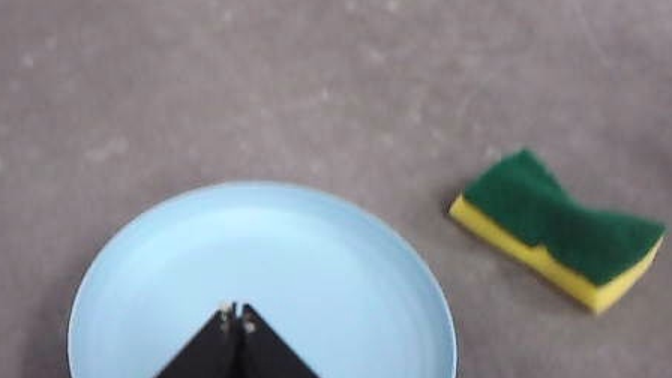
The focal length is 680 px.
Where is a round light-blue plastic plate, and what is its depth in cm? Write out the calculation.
Pixel: (336, 282)
Opposite edges: (77, 294), (452, 325)
Span in pixels = √((452 − 77)² + (325 − 294)²) = 376 px
Real span ≈ 20.1 cm
Depth = focal length × real span ÷ span in pixels = 680 × 20.1 ÷ 376 = 36.4 cm
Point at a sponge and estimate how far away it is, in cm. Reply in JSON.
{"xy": [593, 252], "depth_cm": 38.5}
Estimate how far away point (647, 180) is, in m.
0.48
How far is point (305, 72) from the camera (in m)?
0.56
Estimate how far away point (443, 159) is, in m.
0.49
